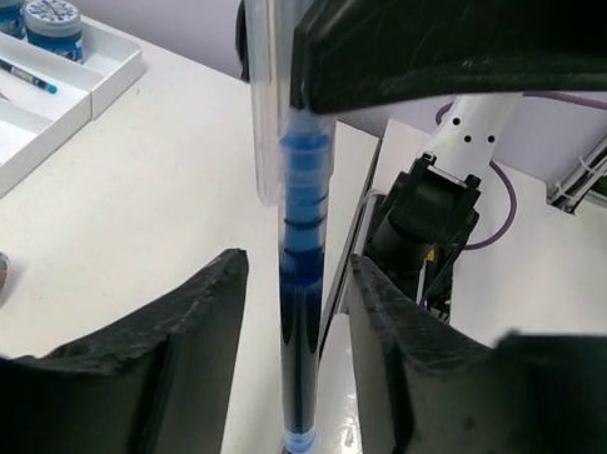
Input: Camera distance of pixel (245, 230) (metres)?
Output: Its depth is about 0.550 metres.
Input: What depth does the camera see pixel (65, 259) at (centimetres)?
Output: About 46.5 centimetres.
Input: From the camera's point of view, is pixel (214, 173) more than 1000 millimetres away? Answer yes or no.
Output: no
